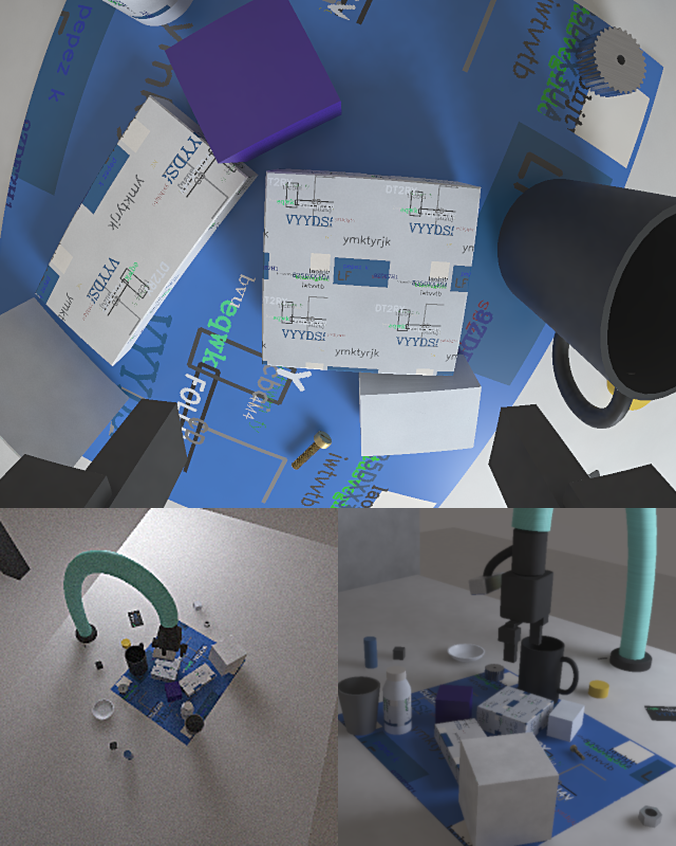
Question: distance camera the spot at pixel 404,341
Tell me briefly.
Answer: It's roughly 197 mm from the lens.

Question: From the camera, how far is the mug at 656,292? Tell me briefly.
Answer: Roughly 173 mm from the viewpoint.

Question: Quick sanity check: the block at 418,412 more than 300 mm out from the camera?
Answer: no

